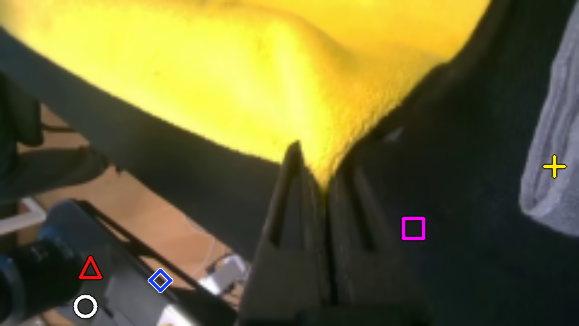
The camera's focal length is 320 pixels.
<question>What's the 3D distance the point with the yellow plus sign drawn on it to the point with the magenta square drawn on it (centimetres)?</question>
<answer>Roughly 8.5 cm</answer>
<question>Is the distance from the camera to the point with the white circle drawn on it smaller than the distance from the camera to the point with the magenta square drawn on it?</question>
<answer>No</answer>
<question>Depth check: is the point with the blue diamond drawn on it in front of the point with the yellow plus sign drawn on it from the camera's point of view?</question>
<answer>No</answer>
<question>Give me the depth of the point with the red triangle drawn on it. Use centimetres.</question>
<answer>Roughly 37.0 cm</answer>
